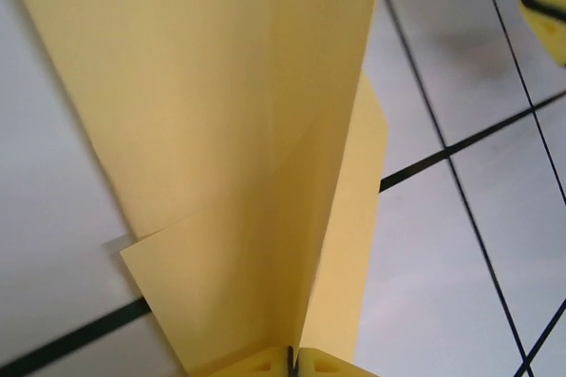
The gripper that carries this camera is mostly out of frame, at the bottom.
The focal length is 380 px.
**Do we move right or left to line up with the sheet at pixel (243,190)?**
Left.

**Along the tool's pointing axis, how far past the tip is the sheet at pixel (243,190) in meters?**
~0.024 m.

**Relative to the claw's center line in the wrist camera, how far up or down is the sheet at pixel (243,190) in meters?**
Up: 0.038 m.

